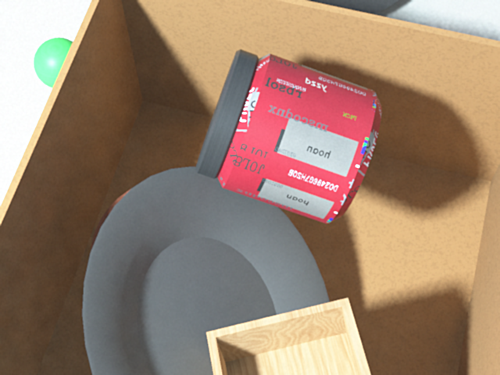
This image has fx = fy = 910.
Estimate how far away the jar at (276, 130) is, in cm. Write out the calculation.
True span ≈ 9.5 cm
Edge pixels: (215, 109), (368, 163)
Apparent span = sqrt((368 - 215)^2 + (163 - 109)^2) = 162 px
Depth = focal length * true span / apparent span = 910 * 9.5 / 162 = 53.4 cm
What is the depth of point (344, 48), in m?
0.62
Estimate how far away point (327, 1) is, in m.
0.79
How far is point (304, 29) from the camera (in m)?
0.61
